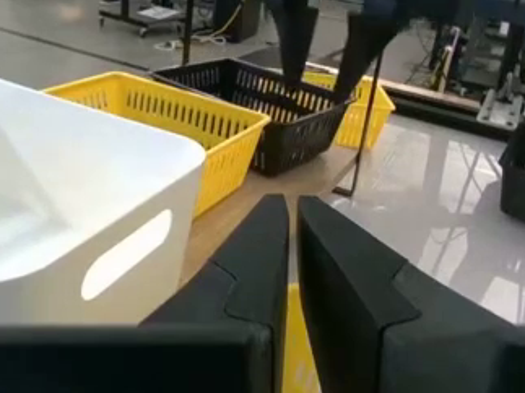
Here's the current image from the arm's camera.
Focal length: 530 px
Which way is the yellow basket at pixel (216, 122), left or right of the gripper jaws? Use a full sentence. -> The lateral correction needed for the yellow basket at pixel (216, 122) is to the left.
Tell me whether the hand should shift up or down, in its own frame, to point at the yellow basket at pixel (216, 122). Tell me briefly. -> Go down.
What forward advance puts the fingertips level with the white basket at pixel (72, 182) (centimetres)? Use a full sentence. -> Moving straight along its axis, the tool tip reaches the level of the white basket at pixel (72, 182) after 20.9 cm.
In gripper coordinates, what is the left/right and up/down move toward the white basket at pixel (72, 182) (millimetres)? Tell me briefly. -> Shift 122 mm to the left and 95 mm down.
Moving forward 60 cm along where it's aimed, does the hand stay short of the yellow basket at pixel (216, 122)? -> No.
